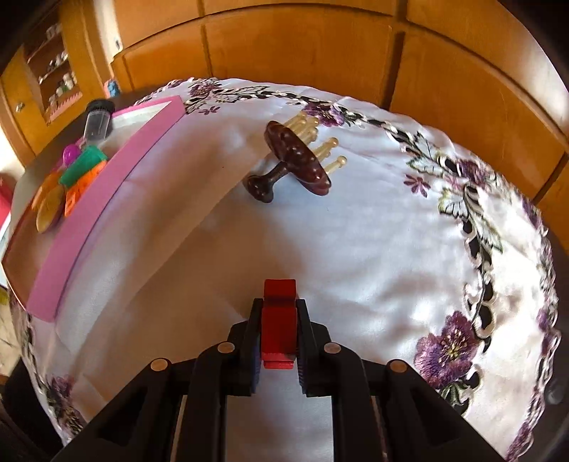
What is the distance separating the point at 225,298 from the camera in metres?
0.12

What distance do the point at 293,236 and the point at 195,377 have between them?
106 mm

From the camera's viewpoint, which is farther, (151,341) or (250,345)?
(151,341)

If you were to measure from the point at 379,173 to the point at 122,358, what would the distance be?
0.819ft

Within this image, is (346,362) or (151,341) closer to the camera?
(346,362)

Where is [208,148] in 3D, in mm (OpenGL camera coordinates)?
(-70, 99, -192)

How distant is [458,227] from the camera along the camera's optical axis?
0.491 feet

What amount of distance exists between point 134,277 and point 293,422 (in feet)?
0.44

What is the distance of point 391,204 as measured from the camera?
0.526 ft

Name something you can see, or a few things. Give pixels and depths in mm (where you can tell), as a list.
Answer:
- floral tablecloth (356, 249): 141 mm
- dark-capped vial (96, 121)
- red block (279, 320): 97 mm
- dark wooden massager (295, 160): 124 mm
- pink-edged bag (107, 188): 152 mm

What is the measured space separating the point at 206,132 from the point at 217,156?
0.05 m

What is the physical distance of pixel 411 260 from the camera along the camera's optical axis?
0.14m

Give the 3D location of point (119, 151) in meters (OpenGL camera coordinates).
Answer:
(-0.153, 0.093, -0.152)

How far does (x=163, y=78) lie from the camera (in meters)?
0.41

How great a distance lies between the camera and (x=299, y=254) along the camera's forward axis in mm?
139

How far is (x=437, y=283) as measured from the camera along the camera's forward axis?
0.413 ft

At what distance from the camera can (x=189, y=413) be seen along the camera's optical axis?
0.05 metres

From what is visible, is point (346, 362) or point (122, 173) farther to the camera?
point (122, 173)
